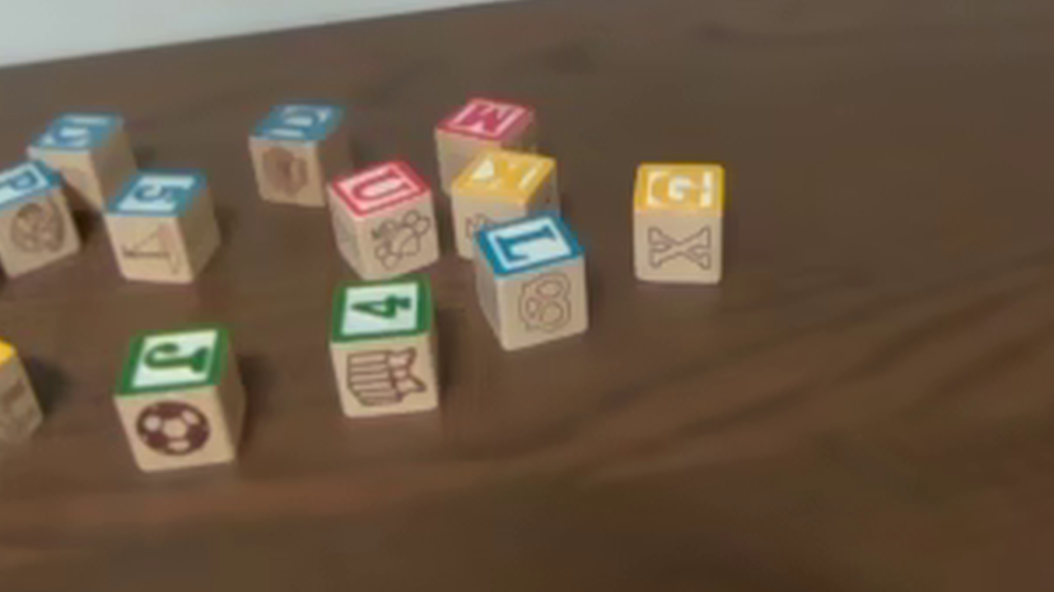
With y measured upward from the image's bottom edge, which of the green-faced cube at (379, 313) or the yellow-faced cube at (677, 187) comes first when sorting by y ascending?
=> The green-faced cube
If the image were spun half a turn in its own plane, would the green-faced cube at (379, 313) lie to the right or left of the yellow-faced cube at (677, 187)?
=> Right
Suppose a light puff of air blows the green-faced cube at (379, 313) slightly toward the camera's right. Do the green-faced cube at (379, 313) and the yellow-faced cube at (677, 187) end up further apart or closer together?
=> Closer together
